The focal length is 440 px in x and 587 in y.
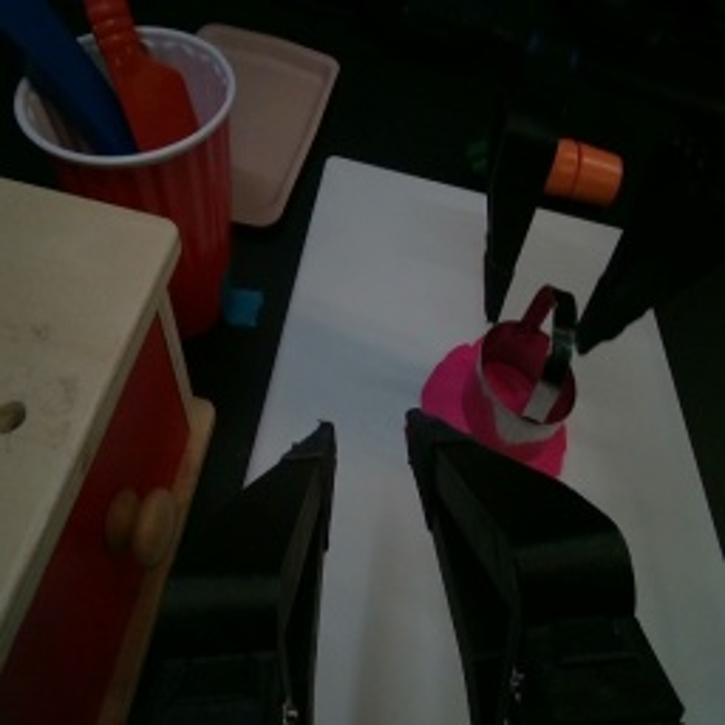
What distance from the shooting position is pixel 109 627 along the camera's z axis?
169 mm

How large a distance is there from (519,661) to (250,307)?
0.240 m

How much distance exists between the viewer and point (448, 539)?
117 millimetres

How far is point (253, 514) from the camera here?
88 mm

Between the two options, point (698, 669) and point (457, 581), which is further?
point (698, 669)

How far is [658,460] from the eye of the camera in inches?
10.33

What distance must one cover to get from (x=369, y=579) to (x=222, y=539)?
147mm

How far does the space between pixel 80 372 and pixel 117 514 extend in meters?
0.046

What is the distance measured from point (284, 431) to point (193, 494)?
0.052 metres

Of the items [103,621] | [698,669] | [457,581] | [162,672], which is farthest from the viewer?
[698,669]

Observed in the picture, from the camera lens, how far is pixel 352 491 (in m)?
0.233

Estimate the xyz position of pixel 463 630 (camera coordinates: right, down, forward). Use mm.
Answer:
(24, 47, 104)

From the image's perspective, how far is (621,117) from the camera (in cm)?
45.1

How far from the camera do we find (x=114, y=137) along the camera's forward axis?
8.55 inches

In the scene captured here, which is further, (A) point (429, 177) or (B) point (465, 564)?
(A) point (429, 177)

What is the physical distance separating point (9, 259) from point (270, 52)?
34.1 centimetres

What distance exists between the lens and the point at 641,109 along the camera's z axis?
1.523ft

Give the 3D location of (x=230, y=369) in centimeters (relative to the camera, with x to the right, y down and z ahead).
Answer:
(-7.7, 0.2, 25.9)

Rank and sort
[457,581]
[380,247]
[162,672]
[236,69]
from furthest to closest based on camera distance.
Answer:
[236,69]
[380,247]
[457,581]
[162,672]

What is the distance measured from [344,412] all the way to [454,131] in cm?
25.2

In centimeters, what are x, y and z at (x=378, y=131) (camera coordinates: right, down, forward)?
(1.3, -15.3, 38.9)

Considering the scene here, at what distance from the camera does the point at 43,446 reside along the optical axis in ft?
0.400

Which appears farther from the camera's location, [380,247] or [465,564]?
[380,247]
